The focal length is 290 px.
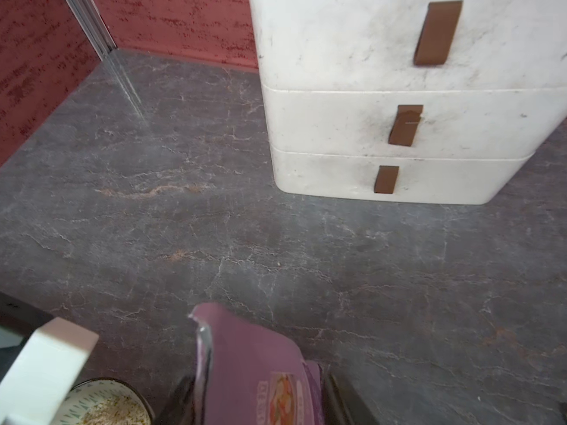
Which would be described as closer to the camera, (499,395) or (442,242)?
(499,395)

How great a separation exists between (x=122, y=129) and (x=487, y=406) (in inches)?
23.43

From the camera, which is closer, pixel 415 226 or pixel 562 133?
pixel 415 226

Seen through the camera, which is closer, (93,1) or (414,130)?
(414,130)

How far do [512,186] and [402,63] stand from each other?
0.249m

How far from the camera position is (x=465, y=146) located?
0.301 meters

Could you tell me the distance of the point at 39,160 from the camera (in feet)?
1.529

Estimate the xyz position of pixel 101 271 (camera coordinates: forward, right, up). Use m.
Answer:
(0.357, -0.239, -0.072)

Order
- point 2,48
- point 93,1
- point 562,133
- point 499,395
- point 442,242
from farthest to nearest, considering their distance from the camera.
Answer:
point 93,1
point 2,48
point 562,133
point 442,242
point 499,395

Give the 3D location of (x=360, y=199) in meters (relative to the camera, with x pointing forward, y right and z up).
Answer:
(0.388, 0.097, 0.015)

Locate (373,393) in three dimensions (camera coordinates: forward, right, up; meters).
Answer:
(0.279, 0.084, -0.162)

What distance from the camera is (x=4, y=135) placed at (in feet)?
1.690

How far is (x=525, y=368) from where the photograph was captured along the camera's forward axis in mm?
286

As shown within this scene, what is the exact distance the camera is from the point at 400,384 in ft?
0.927

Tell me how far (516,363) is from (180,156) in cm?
46.6

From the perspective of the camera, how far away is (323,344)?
0.303 m

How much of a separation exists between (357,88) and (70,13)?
661 millimetres

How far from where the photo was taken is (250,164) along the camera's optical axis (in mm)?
431

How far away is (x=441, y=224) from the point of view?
365 mm

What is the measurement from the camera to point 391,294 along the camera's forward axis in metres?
0.326

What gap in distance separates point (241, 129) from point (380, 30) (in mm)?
282

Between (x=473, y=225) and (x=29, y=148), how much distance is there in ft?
2.288

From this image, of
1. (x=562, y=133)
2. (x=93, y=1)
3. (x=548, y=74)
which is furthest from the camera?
(x=93, y=1)
